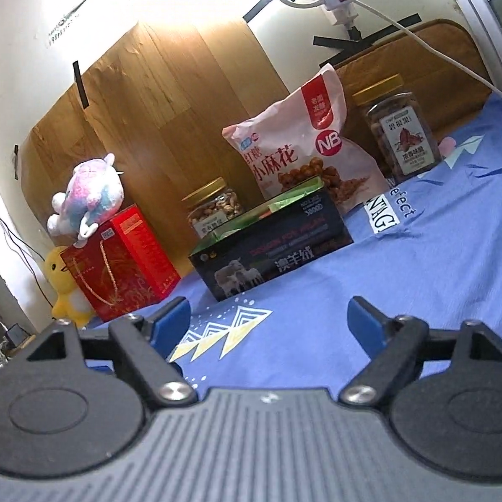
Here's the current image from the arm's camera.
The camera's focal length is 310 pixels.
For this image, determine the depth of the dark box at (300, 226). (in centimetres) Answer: 38.5 centimetres from the camera.
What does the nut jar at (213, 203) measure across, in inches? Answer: Around 4.0 inches across.
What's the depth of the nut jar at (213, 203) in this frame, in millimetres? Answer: It's 558 millimetres away.
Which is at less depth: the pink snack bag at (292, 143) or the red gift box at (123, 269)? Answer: The pink snack bag, I think.
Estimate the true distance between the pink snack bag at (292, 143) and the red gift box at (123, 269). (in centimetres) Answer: Roughly 41.4 centimetres.
